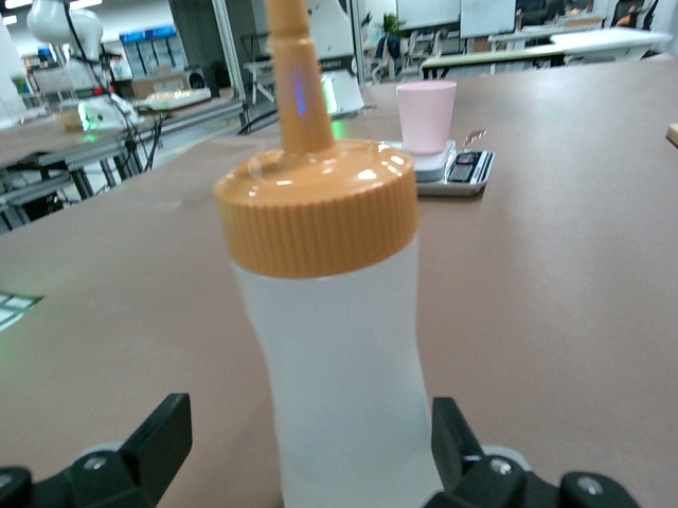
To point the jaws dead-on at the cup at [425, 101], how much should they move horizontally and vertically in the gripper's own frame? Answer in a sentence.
Lining up the fingers on the cup at [425, 101] means moving them 4.6 inches to the right and 8.2 inches up.

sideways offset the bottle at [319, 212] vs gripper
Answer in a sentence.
The sideways correction needed to align the end effector with the bottle at [319, 212] is 0.2 inches to the right.

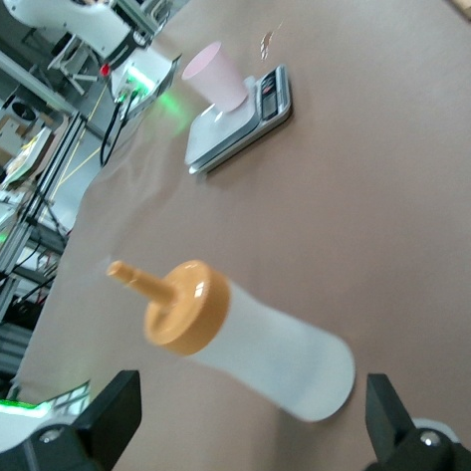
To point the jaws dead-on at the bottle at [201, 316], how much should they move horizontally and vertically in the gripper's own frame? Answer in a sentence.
Lining up the fingers on the bottle at [201, 316] means moving them 1.2 inches to the left and 0.6 inches up.

